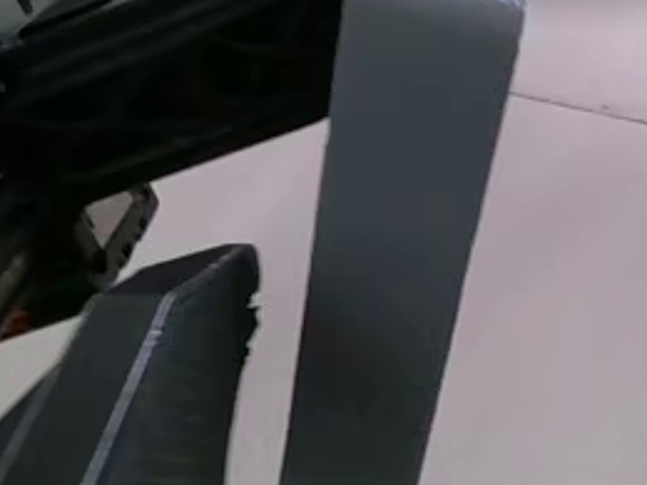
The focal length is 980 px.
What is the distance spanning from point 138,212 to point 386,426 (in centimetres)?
9.4

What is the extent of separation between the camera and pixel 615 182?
0.974 feet

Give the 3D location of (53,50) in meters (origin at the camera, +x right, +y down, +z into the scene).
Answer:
(-0.039, -0.028, 0.149)

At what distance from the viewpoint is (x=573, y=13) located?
35.9cm

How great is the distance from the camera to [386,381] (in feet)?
0.33

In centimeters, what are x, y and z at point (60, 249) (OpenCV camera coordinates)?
(-4.2, 0.1, 16.4)

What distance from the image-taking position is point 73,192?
15.9 cm

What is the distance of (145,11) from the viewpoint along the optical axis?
14.5 cm

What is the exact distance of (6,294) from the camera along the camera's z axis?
14.9 centimetres

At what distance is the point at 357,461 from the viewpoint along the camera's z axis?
0.345 ft

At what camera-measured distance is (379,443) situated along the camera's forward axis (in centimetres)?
10.4

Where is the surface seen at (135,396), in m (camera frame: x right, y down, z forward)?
(-0.013, 0.011, 0.072)

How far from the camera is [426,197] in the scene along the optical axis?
0.295ft

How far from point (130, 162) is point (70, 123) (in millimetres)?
11
